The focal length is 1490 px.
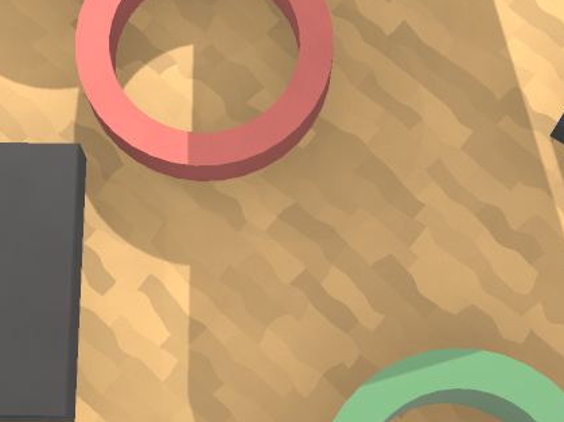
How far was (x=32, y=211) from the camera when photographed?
57.7cm

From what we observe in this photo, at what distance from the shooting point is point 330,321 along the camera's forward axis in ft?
1.938

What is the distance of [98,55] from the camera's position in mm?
591

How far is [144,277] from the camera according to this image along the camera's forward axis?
0.595 m

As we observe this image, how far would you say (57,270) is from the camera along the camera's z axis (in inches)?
22.51

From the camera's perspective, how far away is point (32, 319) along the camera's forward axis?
0.567 meters

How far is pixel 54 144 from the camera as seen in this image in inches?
22.98
